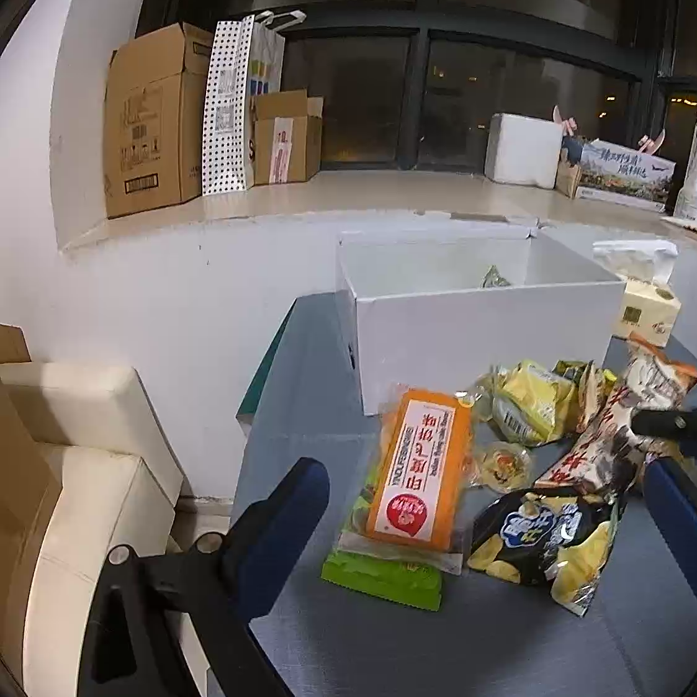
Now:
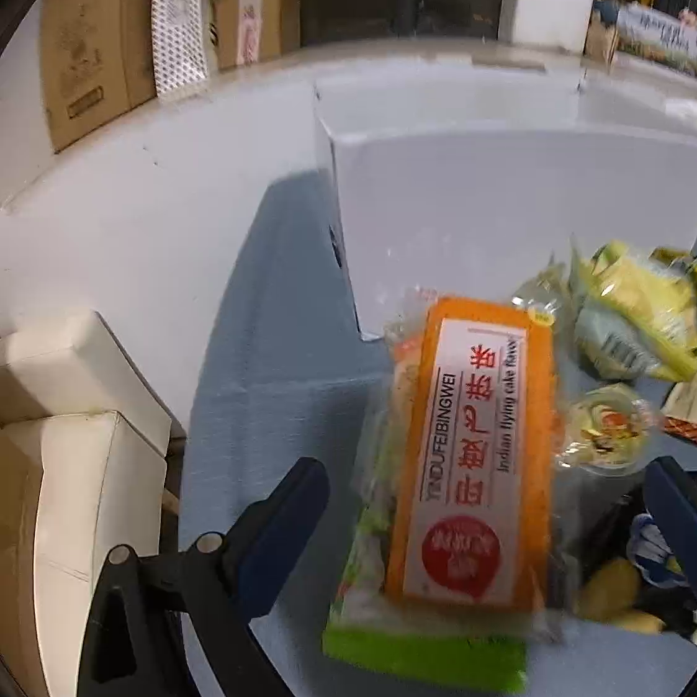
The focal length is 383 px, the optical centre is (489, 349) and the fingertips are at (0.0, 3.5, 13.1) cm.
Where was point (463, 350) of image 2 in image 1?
[419, 416]
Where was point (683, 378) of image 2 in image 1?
[546, 440]
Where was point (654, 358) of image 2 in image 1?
[529, 426]
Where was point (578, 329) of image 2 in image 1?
[493, 410]
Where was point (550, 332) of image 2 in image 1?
[469, 411]
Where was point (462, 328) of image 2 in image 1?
[420, 405]
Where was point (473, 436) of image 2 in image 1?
[419, 457]
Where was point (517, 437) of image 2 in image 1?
[442, 460]
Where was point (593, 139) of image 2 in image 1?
[524, 293]
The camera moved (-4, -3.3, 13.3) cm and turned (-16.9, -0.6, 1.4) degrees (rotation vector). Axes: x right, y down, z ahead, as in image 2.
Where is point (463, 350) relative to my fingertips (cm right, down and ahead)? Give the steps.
Match in image 1: (419, 416)
Lens distortion: small
With the camera's turn undone = (419, 416) rotated by (16.9, 0.6, -1.4) degrees = (424, 304)
Shift in y = 304 - 350 = -46 px
Pixels from centre = 304 - 349 = -45 px
Depth = (focal length * move down - pixels from centre * move ahead) / shift = (383 * (-3.3) - (-45) * 13.3) / (-46) = (-1263.9 - (-598.5)) / (-46) = -665.4 / (-46) = 14.5 cm
Right of the camera = (x - centre x) * depth / focal length = (463 - 489) * 14.5 / 383 = -1.0 cm
Down from the camera = (y - centre y) * depth / focal length = (350 - 349) * 14.5 / 383 = 0.0 cm
Offset = (right, down, depth) - fingertips = (-1.0, 0.0, 14.5) - (0.0, 3.5, 13.1) = (-1.0, -3.5, 1.4) cm
Between the fingers? no
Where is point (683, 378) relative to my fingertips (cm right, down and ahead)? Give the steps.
Match in image 1: (546, 440)
Lens distortion: too large to triangulate
Depth ~ 16.2 cm
Right of the camera ~ 9.0 cm
Down from the camera ~ 1.3 cm
Offset = (right, down, depth) - fingertips = (9.0, 1.3, 16.2) - (0.0, 3.5, 13.1) = (9.0, -2.2, 3.1) cm
Between the fingers? no
